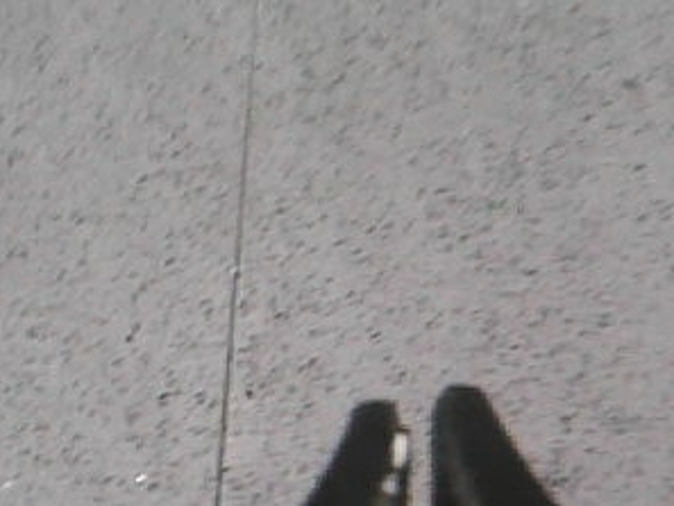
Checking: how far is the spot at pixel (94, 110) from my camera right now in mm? 374
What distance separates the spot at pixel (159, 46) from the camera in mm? 386
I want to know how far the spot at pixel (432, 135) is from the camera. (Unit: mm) 345
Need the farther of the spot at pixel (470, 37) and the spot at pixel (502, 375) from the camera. spot at pixel (470, 37)
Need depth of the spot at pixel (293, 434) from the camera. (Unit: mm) 295
